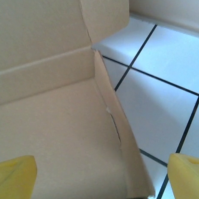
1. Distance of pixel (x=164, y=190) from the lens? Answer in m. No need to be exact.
The camera is 0.17 m from pixel (x=164, y=190).
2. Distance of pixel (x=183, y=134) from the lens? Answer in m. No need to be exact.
The camera is 0.20 m from pixel (x=183, y=134).
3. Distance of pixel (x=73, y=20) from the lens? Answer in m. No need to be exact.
The camera is 0.17 m from pixel (x=73, y=20).
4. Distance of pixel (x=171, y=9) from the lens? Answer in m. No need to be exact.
The camera is 0.28 m from pixel (x=171, y=9).
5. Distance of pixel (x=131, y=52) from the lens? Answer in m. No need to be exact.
The camera is 0.26 m from pixel (x=131, y=52).
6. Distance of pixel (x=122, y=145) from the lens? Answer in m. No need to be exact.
The camera is 0.19 m from pixel (x=122, y=145).
